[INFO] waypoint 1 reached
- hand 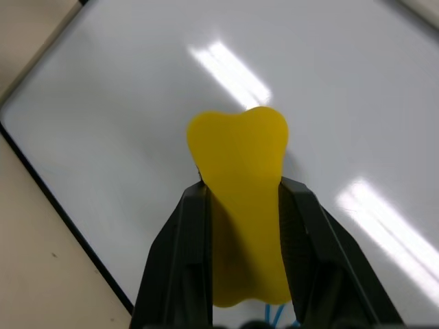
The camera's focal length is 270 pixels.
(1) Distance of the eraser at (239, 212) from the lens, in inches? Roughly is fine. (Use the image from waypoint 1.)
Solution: 4 inches
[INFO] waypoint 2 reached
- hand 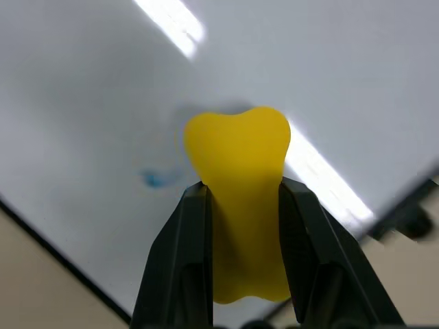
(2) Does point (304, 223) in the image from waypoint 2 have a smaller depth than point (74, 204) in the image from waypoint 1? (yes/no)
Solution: yes
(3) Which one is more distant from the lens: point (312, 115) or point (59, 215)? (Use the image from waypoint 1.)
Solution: point (59, 215)
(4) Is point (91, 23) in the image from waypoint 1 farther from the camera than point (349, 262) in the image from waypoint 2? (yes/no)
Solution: yes
